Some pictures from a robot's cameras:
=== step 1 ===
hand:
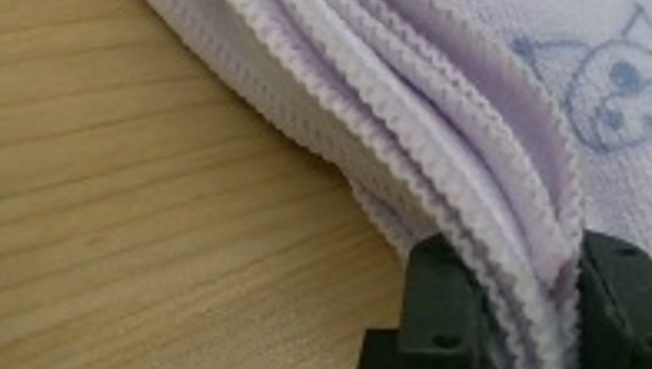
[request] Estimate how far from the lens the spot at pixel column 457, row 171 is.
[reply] 89 mm.
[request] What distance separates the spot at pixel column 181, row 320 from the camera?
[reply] 115 mm.
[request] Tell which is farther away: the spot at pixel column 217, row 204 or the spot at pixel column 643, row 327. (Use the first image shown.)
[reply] The spot at pixel column 217, row 204.
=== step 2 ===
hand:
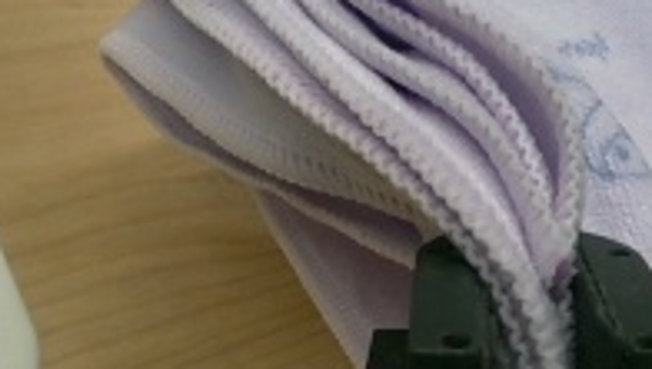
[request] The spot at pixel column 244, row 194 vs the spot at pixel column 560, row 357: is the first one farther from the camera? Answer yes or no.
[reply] Yes.
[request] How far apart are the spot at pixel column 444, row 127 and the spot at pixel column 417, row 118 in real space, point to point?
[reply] 4 mm.
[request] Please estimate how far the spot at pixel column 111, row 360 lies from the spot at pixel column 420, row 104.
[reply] 123 mm.
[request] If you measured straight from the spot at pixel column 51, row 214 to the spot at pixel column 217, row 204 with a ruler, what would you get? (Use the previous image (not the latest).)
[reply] 26 mm.
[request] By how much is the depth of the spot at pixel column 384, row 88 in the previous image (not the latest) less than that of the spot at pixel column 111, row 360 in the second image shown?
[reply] 92 mm.
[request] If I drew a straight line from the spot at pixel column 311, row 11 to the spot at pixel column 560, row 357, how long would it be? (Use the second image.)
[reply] 62 mm.
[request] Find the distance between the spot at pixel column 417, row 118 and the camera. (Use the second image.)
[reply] 97 mm.
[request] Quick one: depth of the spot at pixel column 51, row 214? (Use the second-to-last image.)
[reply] 124 mm.
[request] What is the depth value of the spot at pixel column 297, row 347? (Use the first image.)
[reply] 114 mm.
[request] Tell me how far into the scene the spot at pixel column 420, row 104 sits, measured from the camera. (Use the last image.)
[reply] 100 mm.
